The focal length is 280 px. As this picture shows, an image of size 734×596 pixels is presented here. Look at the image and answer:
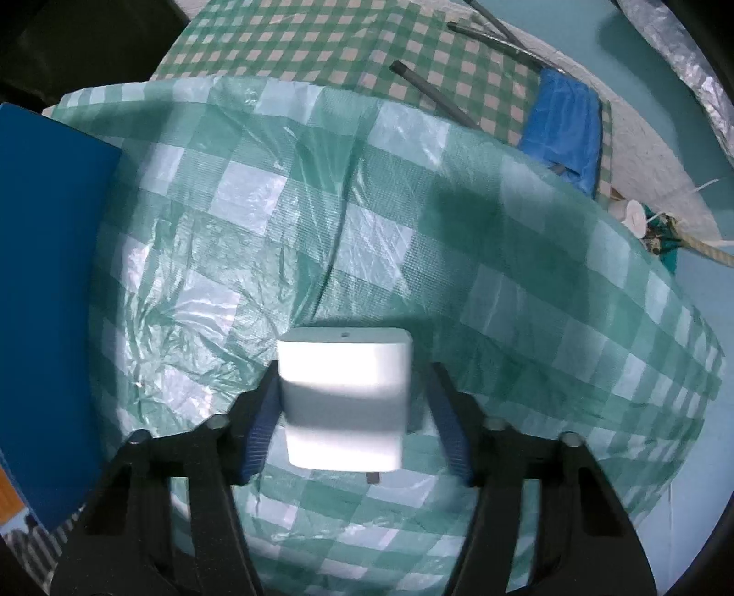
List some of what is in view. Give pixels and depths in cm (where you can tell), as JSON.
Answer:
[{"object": "box", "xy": [46, 298]}, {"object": "green checked tablecloth", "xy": [275, 229], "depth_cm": 12.3}, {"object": "blue bag", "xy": [564, 133], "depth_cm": 31.1}, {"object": "white plug charger", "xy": [344, 394], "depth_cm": 9.9}]

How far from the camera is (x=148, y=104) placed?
0.12 m

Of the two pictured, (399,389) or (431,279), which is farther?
(431,279)

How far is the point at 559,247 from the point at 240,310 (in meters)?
0.16

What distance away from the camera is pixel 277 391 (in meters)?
0.10

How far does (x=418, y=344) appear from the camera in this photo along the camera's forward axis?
124 millimetres

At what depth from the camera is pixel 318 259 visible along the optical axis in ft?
0.40

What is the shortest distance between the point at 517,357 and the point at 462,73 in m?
0.57

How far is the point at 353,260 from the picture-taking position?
122 mm

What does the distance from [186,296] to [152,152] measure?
0.310 ft

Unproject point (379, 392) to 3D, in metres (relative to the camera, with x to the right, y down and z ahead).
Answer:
(0.009, 0.035, 0.098)

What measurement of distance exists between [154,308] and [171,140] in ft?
0.32

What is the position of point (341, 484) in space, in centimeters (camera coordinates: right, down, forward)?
(-0.8, 10.5, 13.3)

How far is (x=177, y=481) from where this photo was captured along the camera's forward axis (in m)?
0.14

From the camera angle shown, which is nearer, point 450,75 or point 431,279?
point 431,279

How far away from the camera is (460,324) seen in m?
0.12

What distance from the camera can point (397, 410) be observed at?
0.324 feet
